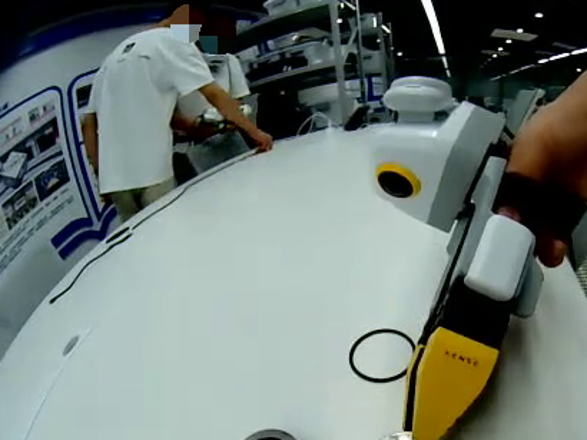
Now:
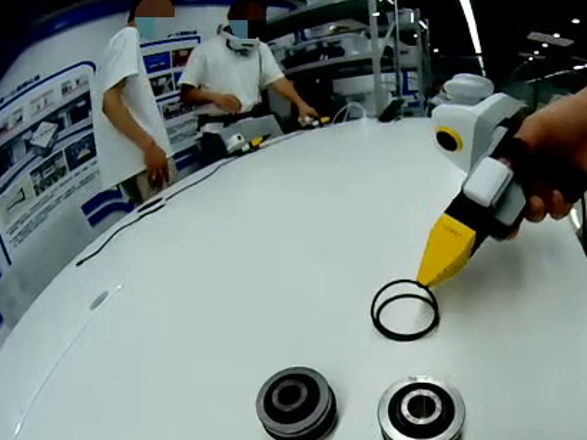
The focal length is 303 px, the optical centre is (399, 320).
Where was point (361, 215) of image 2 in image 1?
[328, 238]
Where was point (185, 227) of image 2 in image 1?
[152, 261]
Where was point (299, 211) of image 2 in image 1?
[264, 237]
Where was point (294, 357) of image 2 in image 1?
[267, 418]
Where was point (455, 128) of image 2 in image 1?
moved
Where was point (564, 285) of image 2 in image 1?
[551, 301]
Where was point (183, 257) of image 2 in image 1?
[150, 296]
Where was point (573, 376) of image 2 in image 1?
[568, 407]
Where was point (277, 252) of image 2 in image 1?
[242, 288]
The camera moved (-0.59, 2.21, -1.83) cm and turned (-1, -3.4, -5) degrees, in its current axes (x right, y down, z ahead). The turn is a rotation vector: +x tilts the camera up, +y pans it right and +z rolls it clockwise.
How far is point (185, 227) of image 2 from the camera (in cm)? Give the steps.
Same point in image 1: (152, 261)
Lens distortion: too large to triangulate
Estimated depth ~ 40.8 cm
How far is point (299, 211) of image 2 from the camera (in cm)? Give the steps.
Same point in image 1: (264, 237)
Lens distortion: too large to triangulate
Estimated depth ~ 37.3 cm
